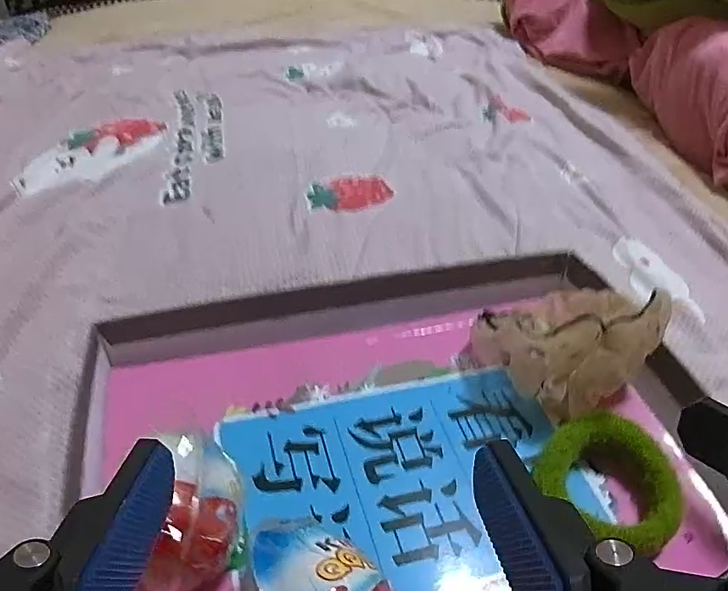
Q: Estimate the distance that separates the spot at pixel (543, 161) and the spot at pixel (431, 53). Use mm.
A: 351 mm
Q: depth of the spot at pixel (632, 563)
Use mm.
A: 71 mm
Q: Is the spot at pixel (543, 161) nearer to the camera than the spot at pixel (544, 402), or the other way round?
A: the spot at pixel (544, 402)
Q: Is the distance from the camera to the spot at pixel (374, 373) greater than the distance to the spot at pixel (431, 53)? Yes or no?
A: no
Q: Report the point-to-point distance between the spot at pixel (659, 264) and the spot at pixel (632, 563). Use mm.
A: 379 mm
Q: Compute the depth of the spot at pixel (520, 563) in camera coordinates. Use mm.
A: 87 mm
